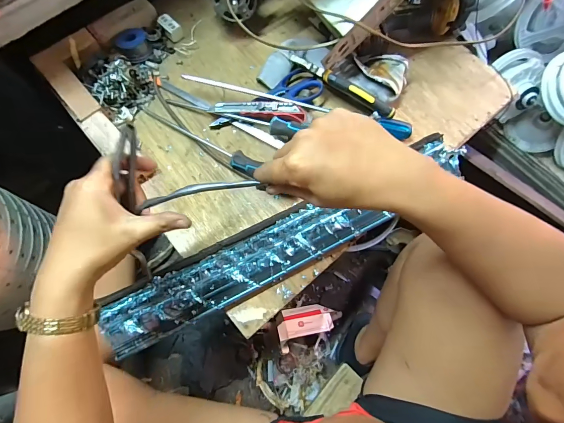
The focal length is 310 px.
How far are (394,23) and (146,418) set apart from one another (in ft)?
2.518

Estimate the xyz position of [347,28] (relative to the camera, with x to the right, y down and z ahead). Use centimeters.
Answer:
(9.8, -27.1, 46.4)

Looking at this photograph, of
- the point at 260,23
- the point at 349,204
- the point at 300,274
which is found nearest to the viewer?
the point at 349,204

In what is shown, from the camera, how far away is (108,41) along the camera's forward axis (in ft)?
1.848

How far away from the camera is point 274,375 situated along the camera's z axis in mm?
716

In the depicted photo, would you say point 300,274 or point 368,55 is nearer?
point 300,274

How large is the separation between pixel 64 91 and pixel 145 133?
140mm

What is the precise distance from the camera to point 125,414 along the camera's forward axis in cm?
43.0

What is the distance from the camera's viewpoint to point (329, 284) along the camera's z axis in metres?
0.803

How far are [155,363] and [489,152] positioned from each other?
931 mm

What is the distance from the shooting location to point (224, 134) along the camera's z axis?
0.541 metres

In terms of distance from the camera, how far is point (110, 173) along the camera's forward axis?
288 millimetres

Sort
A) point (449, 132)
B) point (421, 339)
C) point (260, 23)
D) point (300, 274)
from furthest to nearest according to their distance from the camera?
point (260, 23) > point (449, 132) > point (300, 274) > point (421, 339)

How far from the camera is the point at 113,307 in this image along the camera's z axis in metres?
0.418

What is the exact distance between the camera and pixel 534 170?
705 millimetres

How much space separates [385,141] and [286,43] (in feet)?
1.330

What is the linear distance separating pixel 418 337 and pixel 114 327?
0.391 metres

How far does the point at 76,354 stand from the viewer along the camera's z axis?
267 mm

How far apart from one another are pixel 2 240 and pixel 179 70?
420 millimetres

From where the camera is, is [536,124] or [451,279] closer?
[451,279]

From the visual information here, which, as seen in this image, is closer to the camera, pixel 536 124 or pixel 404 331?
pixel 404 331

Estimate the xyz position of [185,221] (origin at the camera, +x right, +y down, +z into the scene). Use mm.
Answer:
(-91, 10, 297)

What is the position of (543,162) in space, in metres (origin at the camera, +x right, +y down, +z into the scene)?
(0.596, -0.112, 0.705)
